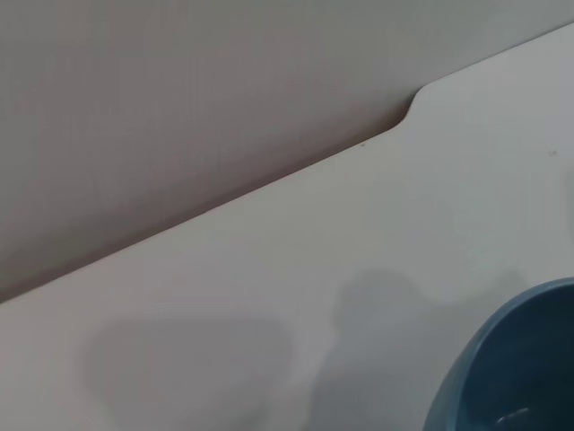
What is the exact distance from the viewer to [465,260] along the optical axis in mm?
334

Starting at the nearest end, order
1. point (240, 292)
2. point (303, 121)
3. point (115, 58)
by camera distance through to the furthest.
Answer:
point (115, 58) → point (240, 292) → point (303, 121)

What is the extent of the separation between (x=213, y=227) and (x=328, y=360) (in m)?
0.104

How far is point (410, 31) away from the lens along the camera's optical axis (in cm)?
35.9

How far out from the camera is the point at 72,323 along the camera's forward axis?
28.6 centimetres

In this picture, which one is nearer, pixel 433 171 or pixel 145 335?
pixel 145 335

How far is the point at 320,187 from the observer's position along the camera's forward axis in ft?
1.170

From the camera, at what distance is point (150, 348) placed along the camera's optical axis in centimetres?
28.2

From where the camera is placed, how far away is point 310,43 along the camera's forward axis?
0.309 m

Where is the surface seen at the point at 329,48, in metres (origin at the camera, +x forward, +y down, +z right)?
(0.323, -0.099, 0.029)

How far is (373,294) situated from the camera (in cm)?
31.4

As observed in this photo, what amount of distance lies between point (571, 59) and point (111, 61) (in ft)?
1.292

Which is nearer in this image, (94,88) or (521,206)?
(94,88)

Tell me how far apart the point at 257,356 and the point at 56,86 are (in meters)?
0.161

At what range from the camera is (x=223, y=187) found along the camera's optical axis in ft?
1.197

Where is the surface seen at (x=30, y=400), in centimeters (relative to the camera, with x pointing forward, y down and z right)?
(26.2, 8.7, -11.9)

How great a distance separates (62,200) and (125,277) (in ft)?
0.174

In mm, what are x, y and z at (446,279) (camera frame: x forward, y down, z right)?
(325, 37, 98)

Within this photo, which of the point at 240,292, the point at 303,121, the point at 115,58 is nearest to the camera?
the point at 115,58

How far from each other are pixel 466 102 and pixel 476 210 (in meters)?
0.103

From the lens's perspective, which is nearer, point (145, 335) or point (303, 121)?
point (145, 335)

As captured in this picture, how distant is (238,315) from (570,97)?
32.3cm

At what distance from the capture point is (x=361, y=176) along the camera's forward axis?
36.6 cm
